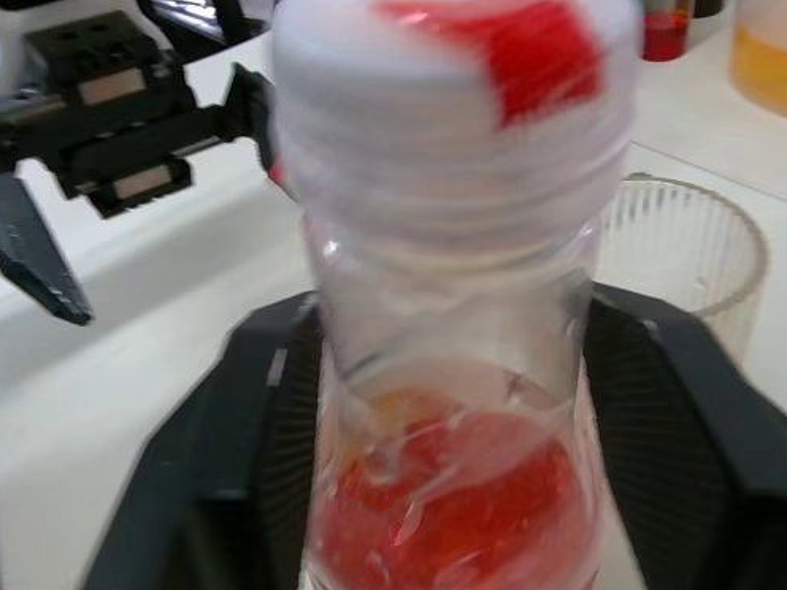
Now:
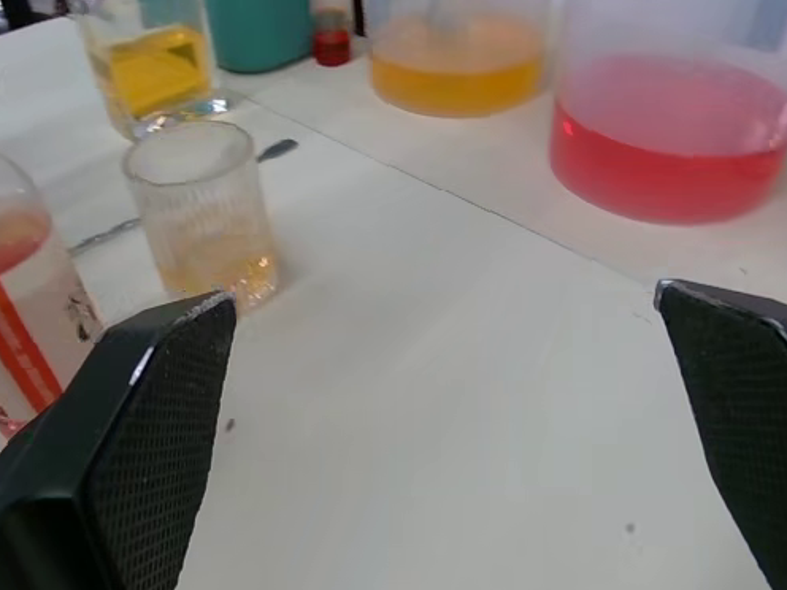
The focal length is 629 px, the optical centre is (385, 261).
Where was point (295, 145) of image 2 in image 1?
hidden
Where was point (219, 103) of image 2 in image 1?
hidden
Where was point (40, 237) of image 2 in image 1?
hidden
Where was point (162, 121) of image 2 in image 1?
hidden
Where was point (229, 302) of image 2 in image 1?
on the gripper
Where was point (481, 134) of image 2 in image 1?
out of view
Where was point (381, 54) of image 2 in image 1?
[783, 41]
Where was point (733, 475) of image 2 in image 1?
on the gripper
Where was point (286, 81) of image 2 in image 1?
hidden
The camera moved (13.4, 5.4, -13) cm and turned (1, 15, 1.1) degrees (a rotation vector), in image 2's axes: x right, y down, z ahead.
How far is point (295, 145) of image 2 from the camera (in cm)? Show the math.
Same point in image 1: hidden, so can't triangulate
Depth by eye ≈ 52.3 cm
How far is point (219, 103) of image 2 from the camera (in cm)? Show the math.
Same point in image 1: hidden, so can't triangulate
Depth by eye ≈ 56.8 cm
